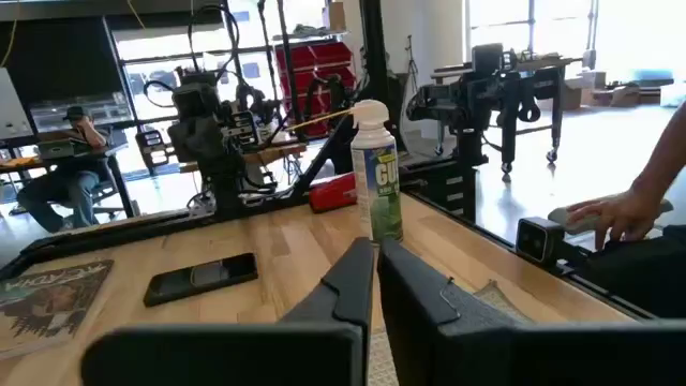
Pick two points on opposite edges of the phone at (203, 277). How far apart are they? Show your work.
True span ≈ 15.0 cm
Opposite edges: (145, 292), (255, 264)
Span in the image = sqrt((255 - 145)^2 + (292 - 264)^2) = 114 px
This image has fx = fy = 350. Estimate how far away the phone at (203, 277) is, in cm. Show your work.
Distance from the camera = focal length * true span / span in the image = 350 * 15.0 / 114 = 46.1 cm
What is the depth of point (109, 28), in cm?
381.7
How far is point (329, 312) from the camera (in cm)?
6.1
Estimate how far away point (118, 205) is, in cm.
356.1
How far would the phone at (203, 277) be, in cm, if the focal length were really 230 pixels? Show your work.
Distance from the camera = focal length * true span / span in the image = 230 * 15.0 / 114 = 30.3 cm
